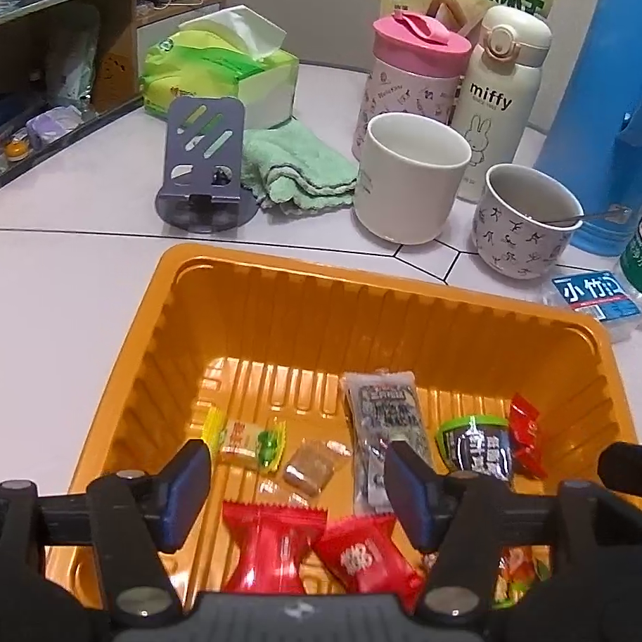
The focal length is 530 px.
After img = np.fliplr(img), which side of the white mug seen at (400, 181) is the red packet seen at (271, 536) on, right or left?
right
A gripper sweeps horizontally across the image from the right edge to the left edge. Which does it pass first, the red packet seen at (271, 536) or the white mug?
the white mug
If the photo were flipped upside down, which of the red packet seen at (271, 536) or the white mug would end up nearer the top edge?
the red packet
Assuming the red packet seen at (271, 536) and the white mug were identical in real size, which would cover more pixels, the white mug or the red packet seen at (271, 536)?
the red packet
